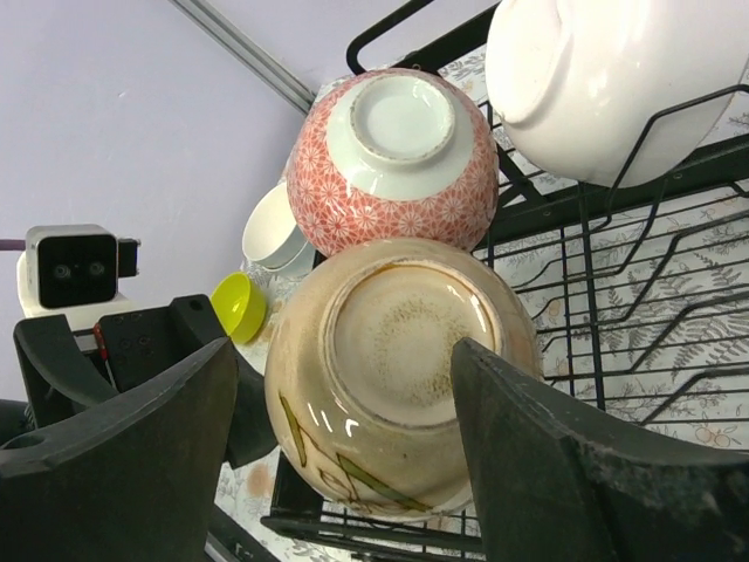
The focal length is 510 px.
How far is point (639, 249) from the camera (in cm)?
41.2
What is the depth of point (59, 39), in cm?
70.5
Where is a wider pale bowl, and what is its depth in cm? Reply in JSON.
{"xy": [376, 316], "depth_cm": 17.7}
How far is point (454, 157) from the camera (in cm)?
22.9
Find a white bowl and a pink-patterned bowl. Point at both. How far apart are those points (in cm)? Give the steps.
White bowl: pixel (273, 240), depth ≈ 66.7 cm
Pink-patterned bowl: pixel (393, 170), depth ≈ 22.5 cm
Difference in the image plane ≈ 11.7 cm
Depth difference = 66.7 - 22.5 = 44.2 cm
Total distance = √(difference in the image plane² + depth difference²) = √(11.7² + 44.2²) = 45.7 cm
